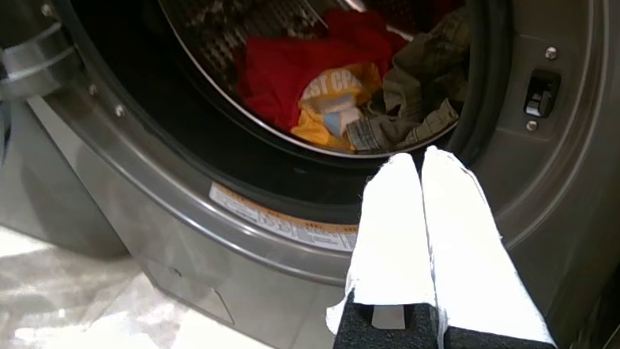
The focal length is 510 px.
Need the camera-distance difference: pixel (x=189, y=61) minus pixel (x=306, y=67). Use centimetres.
-9.5cm.
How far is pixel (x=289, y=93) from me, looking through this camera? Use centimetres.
68.7cm.
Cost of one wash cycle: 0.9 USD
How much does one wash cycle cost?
One wash cycle costs 0.9 USD.
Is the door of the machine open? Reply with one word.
Yes
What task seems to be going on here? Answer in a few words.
Loading or unloading laundry.
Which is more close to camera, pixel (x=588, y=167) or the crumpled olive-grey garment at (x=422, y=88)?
Pixel (x=588, y=167).
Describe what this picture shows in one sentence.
A gripper with two white fingers is in front of an open grey front-loading laundry machine with red, yellow and olive-grey clothes inside its metal drum.
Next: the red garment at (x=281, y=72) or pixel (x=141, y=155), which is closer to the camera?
Pixel (x=141, y=155).
